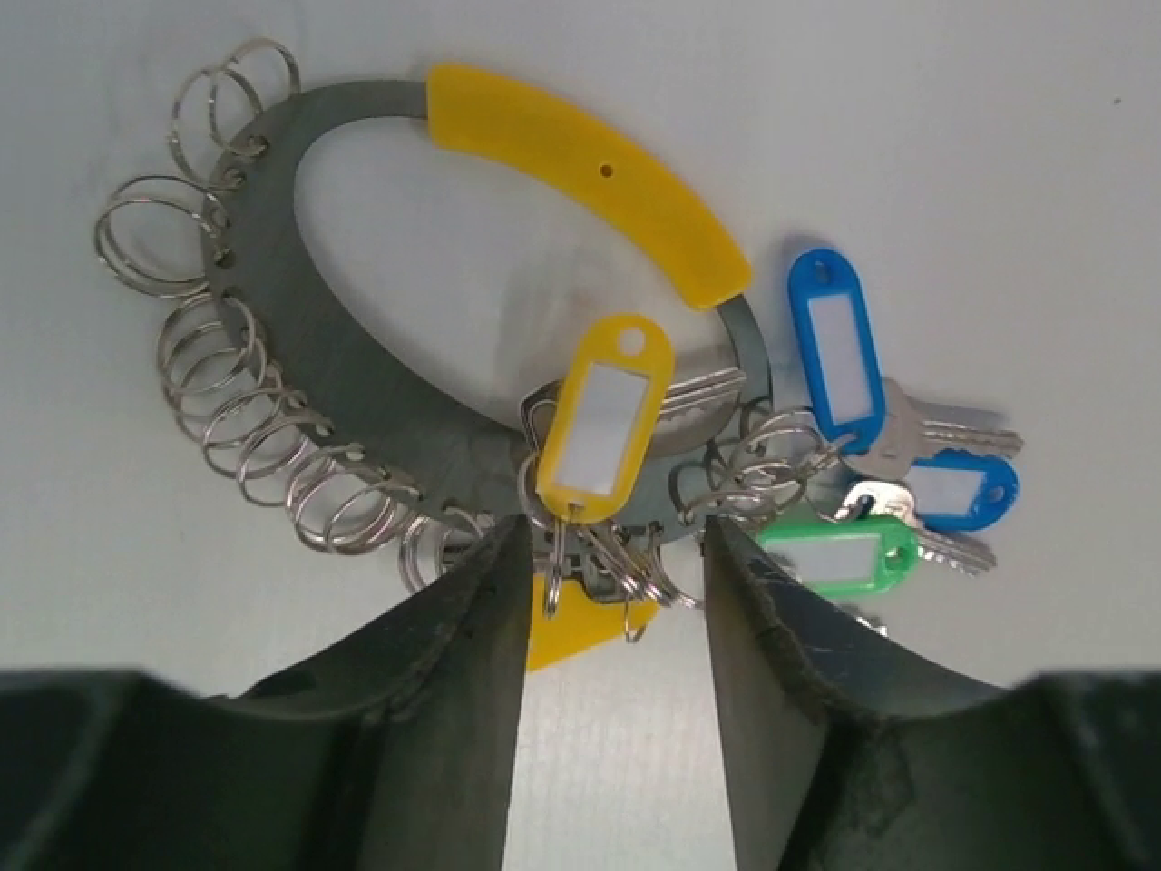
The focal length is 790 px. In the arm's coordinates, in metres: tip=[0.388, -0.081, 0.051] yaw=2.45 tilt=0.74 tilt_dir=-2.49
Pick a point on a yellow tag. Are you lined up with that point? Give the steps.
Yellow tag: pixel (617, 380)
Where the gripper would land if lowered straight down: (591, 496)
Gap right in the image ≈ 0.005 m
Gap up in the image ≈ 0.026 m
Image right, in the arm's axes = (cos(yaw), sin(yaw)) = (cos(2.45), sin(2.45)) = (-0.770, 0.638)
Image up, in the arm's axes = (-sin(yaw), cos(yaw)) = (-0.638, -0.770)
Move = gap right × image right + gap up × image up = 0.005 × (-0.770, 0.638) + 0.026 × (-0.638, -0.770) = (-0.020, -0.017) m
New position = tip + move = (0.388, -0.081) + (-0.020, -0.017) = (0.368, -0.098) m
Distance to move = √((-0.020)² + (-0.017)²) = 0.026 m
Lined up (within 0.02 m)? 0.026 ≥ 0.02, so no
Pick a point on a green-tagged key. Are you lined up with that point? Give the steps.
Green-tagged key: pixel (853, 557)
Where the gripper would land if lowered straight down: (591, 496)
Gap right in the image ≈ 0.070 m
Gap up in the image ≈ -0.023 m
Image right, in the arm's axes = (cos(yaw), sin(yaw)) = (cos(2.45), sin(2.45)) = (-0.770, 0.638)
Image up, in the arm's axes = (-sin(yaw), cos(yaw)) = (-0.638, -0.770)
Move = gap right × image right + gap up × image up = 0.070 × (-0.770, 0.638) + (-0.023) × (-0.638, -0.770) = (-0.039, 0.062) m
New position = tip + move = (0.388, -0.081) + (-0.039, 0.062) = (0.349, -0.019) m
Distance to move = √((-0.039)² + 0.062²) = 0.073 m
Lined up (within 0.02 m)? 0.073 ≥ 0.02, so no
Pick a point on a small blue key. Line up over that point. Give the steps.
Small blue key: pixel (837, 343)
Where the gripper would land if lowered straight down: (591, 496)
Gap right in the image ≈ 0.061 m
Gap up in the image ≈ 0.033 m
Image right, in the arm's axes = (cos(yaw), sin(yaw)) = (cos(2.45), sin(2.45)) = (-0.770, 0.638)
Image up, in the arm's axes = (-sin(yaw), cos(yaw)) = (-0.638, -0.770)
Move = gap right × image right + gap up × image up = 0.061 × (-0.770, 0.638) + 0.033 × (-0.638, -0.770) = (-0.068, 0.014) m
New position = tip + move = (0.388, -0.081) + (-0.068, 0.014) = (0.320, -0.067) m
Distance to move = √((-0.068)² + 0.014²) = 0.069 m
Lined up before moving (within 0.02 m)? 0.069 ≥ 0.02, so no
